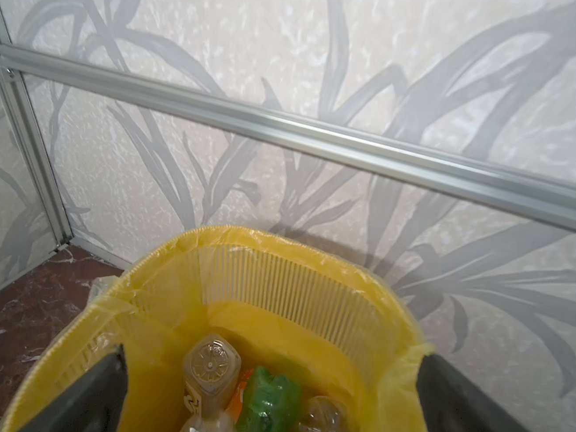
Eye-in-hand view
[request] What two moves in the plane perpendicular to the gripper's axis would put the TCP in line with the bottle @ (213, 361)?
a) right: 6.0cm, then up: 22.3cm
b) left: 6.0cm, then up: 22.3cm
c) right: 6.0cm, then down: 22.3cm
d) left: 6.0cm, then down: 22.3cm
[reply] d) left: 6.0cm, then down: 22.3cm
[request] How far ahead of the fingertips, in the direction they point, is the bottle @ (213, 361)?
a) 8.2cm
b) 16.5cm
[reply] b) 16.5cm
